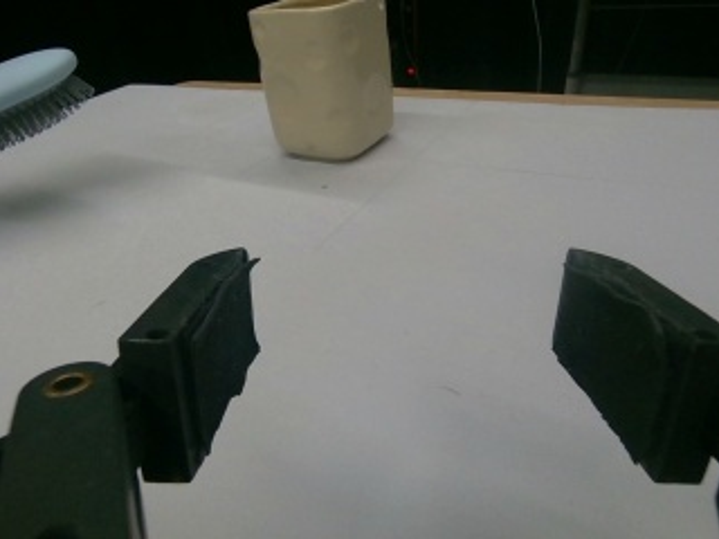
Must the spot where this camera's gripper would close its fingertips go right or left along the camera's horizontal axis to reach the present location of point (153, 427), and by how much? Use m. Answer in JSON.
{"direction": "left", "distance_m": 0.040}

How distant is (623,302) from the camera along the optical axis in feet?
0.261

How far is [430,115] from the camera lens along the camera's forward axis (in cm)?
44.6

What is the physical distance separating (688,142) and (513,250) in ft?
0.623

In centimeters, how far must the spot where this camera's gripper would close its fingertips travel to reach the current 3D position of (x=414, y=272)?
13.5

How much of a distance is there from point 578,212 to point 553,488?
0.176 metres

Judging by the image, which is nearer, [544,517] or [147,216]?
[544,517]

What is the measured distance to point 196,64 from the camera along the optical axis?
1540 millimetres

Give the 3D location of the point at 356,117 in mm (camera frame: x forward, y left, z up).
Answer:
(355, 2, 110)

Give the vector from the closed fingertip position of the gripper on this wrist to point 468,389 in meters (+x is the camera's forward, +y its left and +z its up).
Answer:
(0.069, -0.030, -0.038)

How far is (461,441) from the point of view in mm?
164

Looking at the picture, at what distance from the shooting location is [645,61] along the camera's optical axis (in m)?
1.467

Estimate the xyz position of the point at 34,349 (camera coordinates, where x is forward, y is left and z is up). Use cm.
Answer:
(23.0, 15.3, -3.8)

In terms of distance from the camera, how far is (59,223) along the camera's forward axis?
1.126 ft

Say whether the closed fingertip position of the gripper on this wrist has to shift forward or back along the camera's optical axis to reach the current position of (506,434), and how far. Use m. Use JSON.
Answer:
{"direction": "forward", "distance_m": 0.052}

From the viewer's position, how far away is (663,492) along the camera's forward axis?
141mm

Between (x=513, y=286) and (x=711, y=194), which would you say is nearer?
(x=513, y=286)

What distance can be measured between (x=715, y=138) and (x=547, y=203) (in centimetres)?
15.7

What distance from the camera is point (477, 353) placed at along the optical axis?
0.643 feet

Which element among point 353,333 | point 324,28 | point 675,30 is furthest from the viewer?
point 675,30

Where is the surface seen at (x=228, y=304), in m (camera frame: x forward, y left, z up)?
(0.085, 0.023, -0.006)

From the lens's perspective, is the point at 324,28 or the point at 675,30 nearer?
the point at 324,28

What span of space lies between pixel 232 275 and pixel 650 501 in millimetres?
137

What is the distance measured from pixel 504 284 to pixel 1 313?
0.260 meters

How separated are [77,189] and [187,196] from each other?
0.354 feet

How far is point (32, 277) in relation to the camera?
28.7 centimetres

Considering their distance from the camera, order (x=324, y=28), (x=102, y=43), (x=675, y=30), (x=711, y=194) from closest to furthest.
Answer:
(x=711, y=194), (x=324, y=28), (x=102, y=43), (x=675, y=30)
